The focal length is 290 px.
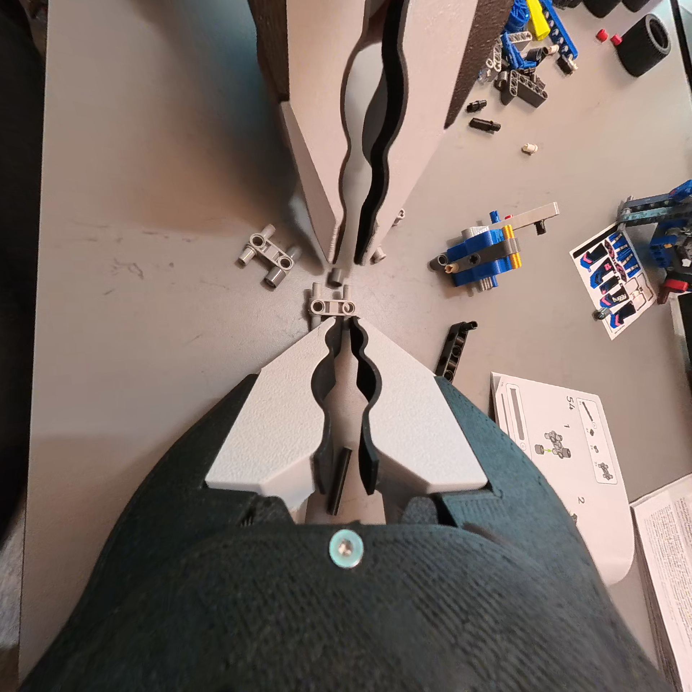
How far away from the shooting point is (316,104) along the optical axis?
0.102m

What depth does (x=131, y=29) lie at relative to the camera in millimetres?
138

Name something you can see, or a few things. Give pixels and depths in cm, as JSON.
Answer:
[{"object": "sub-assembly", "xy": [483, 258], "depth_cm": 16.1}, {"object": "thin black axle", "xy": [338, 481], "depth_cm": 14.0}, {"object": "sticker sheet", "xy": [617, 284], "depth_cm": 24.5}, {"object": "bush", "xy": [336, 277], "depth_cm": 15.3}, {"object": "table", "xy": [150, 337], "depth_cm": 12.5}, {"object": "booklet", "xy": [554, 442], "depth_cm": 18.5}]

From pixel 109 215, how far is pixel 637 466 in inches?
14.67

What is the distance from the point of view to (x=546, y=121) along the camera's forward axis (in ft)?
0.790

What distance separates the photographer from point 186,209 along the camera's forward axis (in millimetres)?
137

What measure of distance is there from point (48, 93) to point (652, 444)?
0.431 metres

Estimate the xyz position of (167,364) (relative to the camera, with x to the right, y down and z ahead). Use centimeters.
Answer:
(-7.8, 0.8, 12.6)

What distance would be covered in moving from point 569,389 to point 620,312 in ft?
0.309

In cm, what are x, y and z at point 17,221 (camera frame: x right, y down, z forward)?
(-13.2, -5.0, 11.7)

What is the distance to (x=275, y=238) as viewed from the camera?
150 mm

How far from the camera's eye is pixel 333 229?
131 mm

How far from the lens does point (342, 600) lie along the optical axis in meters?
0.044

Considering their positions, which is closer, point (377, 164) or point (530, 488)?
point (530, 488)

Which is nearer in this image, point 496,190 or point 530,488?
point 530,488

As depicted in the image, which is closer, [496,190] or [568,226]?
[496,190]

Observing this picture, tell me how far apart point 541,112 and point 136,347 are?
338 millimetres

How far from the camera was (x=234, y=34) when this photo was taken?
15.5cm
